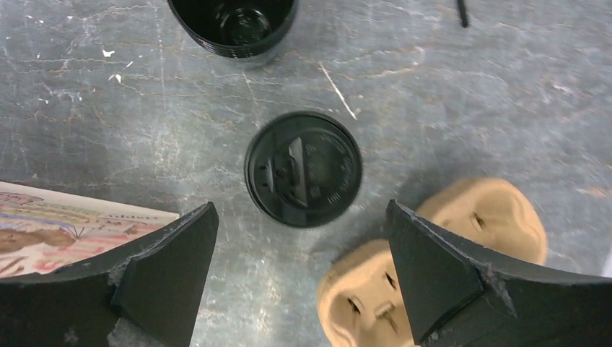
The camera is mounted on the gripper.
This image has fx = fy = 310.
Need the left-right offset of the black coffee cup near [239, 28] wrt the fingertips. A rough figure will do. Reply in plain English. That's 6 centimeters left.
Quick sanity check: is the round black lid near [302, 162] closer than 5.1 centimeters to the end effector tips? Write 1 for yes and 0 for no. 0
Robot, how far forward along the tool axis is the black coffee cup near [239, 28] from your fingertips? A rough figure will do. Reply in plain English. 21 centimeters.
